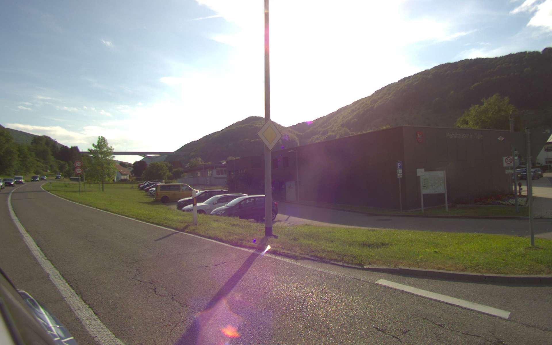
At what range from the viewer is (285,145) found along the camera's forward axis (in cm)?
727

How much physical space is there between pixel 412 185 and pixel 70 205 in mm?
21405

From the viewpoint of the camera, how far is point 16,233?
7750 millimetres

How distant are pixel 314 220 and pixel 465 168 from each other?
14.4 meters

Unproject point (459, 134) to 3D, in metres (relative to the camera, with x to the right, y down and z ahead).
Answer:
(14.64, -2.80, 22.38)

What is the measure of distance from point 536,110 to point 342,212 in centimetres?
1142

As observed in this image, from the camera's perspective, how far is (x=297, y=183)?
26580 millimetres

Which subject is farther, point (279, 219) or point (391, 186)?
point (391, 186)

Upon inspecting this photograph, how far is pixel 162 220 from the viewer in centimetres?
962

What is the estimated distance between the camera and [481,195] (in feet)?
62.2

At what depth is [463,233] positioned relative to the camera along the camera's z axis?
9.78 meters

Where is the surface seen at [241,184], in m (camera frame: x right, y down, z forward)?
(-4.20, 1.72, 39.13)

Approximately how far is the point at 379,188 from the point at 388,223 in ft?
24.7

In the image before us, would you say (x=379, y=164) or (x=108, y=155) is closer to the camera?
(x=379, y=164)

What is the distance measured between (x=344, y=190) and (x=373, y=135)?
541 centimetres

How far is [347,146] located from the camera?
24.1 m

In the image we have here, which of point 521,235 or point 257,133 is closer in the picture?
point 257,133

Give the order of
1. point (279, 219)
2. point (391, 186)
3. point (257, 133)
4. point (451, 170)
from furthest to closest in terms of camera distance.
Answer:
point (451, 170), point (391, 186), point (279, 219), point (257, 133)

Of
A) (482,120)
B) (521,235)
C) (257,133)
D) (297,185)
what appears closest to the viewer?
(257,133)

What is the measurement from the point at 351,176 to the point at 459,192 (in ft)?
27.0

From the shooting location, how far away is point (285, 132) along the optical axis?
285 inches

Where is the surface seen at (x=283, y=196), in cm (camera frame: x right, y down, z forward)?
(143, 289, 3413)

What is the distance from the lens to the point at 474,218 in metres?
13.8
